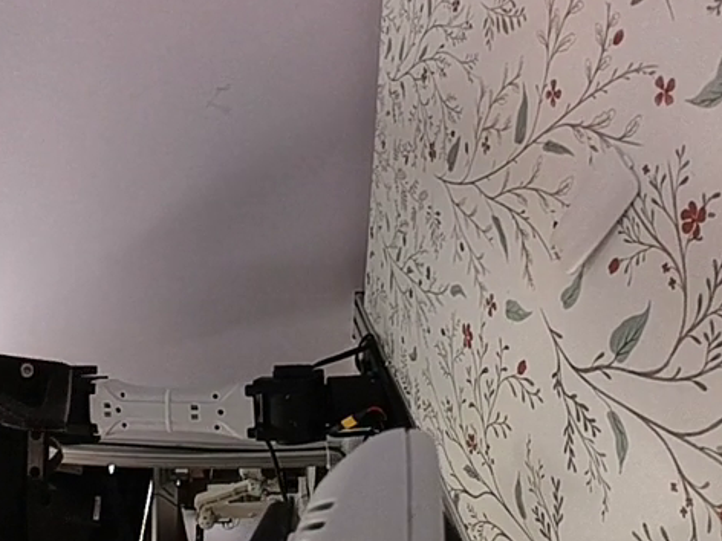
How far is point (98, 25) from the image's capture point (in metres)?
0.58

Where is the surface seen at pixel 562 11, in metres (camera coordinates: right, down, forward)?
(0.102, -0.128, 0.226)

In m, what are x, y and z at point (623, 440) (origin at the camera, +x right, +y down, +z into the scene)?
(0.110, 0.072, 0.193)

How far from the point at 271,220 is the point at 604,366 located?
57.5cm

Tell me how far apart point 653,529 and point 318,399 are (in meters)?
0.42

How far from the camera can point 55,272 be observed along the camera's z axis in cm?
68.8

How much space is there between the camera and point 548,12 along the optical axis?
0.783ft

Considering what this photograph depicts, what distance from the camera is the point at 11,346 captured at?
28.06 inches

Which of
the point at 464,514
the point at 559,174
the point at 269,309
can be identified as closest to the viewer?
the point at 559,174

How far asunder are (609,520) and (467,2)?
0.34 metres

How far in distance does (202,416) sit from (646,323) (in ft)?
1.54

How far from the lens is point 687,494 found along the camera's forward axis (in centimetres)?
15.2

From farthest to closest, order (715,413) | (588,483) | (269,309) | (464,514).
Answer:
(269,309) > (464,514) > (588,483) > (715,413)

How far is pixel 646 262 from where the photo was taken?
0.18m

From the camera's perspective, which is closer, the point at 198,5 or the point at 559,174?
the point at 559,174

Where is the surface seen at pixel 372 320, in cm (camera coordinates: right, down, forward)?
(1.5, 6.5, 67.8)

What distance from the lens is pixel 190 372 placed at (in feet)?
2.56

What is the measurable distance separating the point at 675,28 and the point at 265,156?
0.59 meters

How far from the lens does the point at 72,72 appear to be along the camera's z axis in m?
0.60

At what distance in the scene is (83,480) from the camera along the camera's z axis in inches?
35.78

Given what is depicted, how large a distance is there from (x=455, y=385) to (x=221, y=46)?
519mm

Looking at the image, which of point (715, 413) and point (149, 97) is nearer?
point (715, 413)

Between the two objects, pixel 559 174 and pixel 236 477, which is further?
pixel 236 477
